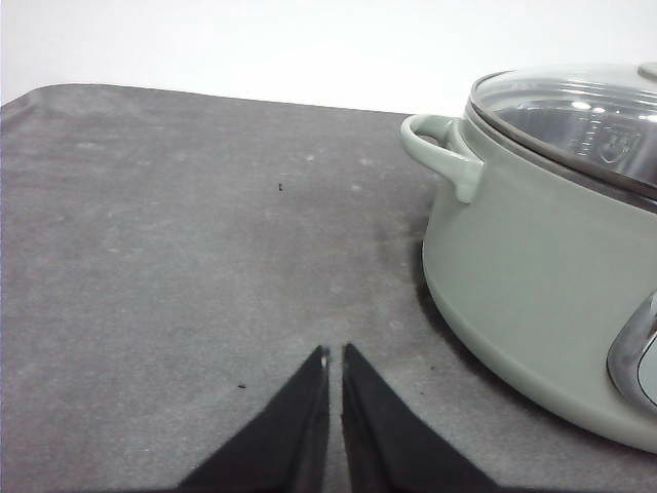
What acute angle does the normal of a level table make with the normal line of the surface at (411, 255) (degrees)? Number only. 0
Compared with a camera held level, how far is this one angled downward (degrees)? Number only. 33
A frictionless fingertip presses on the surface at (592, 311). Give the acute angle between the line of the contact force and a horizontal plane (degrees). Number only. 2
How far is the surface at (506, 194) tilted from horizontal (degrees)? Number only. 87
